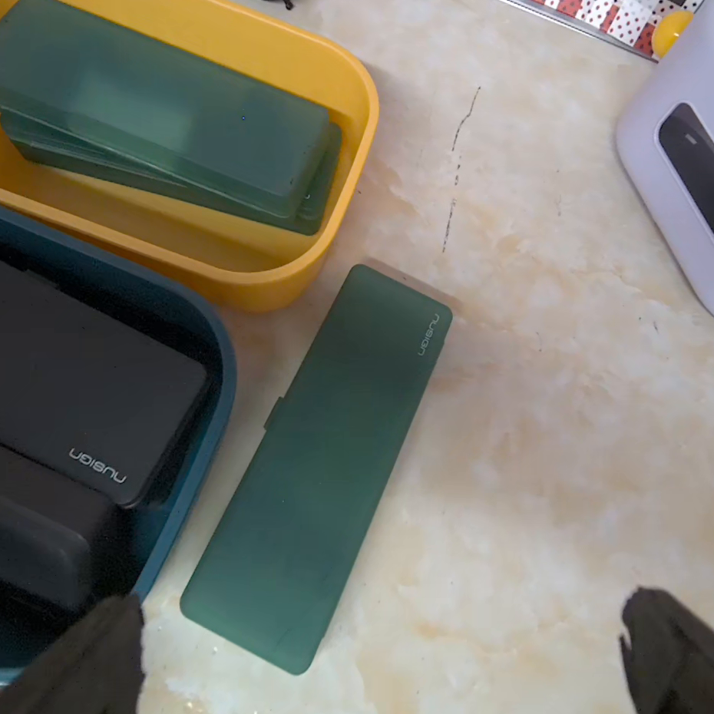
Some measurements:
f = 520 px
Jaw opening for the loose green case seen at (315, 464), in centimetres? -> 7.0 cm, roughly.
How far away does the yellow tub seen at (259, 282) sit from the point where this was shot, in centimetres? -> Approximately 26.5 cm.
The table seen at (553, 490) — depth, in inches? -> It's about 12.2 in away.
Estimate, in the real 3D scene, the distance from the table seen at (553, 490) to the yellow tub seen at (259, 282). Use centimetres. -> Roughly 20.6 cm.
